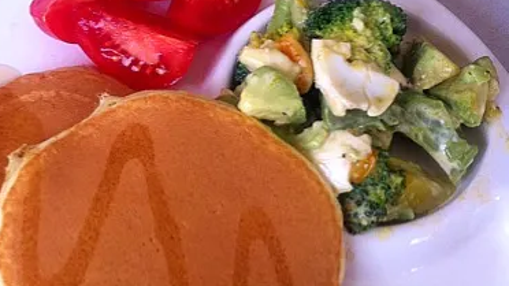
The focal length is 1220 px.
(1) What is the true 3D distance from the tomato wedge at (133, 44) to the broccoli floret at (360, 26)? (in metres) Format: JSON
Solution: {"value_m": 0.084}
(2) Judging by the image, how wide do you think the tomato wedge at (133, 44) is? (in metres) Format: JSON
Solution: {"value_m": 0.027}
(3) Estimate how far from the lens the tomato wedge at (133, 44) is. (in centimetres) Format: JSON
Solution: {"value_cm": 45.0}
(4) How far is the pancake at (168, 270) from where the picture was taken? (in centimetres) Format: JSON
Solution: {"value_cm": 39.6}
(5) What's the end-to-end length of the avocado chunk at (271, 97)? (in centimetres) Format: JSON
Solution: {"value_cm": 2.5}
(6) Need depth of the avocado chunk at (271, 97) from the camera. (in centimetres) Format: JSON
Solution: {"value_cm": 42.1}
